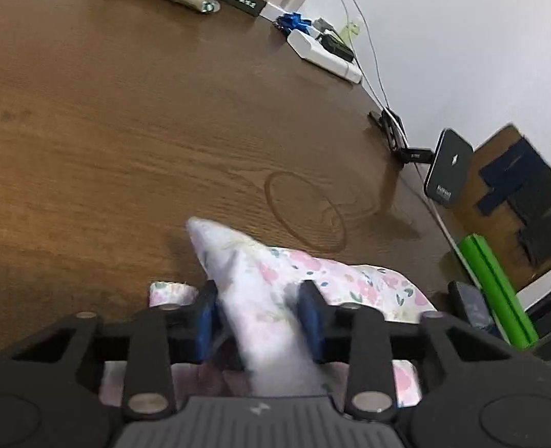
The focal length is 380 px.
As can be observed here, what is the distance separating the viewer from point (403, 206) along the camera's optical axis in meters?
0.43

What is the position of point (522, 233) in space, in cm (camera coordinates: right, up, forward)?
(60.2, -3.4, 79.3)

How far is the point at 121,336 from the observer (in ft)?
0.29

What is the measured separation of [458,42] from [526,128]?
46.5 cm

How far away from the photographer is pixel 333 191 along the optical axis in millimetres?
344

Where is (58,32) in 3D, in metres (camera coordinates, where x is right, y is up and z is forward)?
(-0.174, 0.151, 0.243)

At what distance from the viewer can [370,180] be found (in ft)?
1.36

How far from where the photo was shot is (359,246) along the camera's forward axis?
0.31 m

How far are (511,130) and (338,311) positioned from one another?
101.8 centimetres

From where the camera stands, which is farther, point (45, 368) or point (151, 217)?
point (151, 217)

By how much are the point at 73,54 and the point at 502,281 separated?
498 millimetres

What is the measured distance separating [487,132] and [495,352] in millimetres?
1275

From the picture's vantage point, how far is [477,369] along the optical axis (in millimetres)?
65

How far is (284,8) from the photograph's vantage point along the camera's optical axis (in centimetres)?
65.5

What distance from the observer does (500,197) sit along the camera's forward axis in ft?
2.81

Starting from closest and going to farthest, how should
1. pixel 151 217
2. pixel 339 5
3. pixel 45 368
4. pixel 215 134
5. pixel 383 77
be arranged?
1. pixel 45 368
2. pixel 151 217
3. pixel 215 134
4. pixel 339 5
5. pixel 383 77

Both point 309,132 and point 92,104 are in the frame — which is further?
point 309,132

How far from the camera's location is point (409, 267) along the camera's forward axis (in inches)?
13.40

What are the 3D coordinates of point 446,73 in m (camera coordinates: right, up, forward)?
(0.464, 0.393, 0.896)

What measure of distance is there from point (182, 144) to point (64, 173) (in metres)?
0.09

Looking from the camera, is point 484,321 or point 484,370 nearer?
point 484,370

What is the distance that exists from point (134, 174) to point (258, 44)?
1.250ft

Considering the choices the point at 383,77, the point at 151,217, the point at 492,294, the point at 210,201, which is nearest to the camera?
the point at 151,217
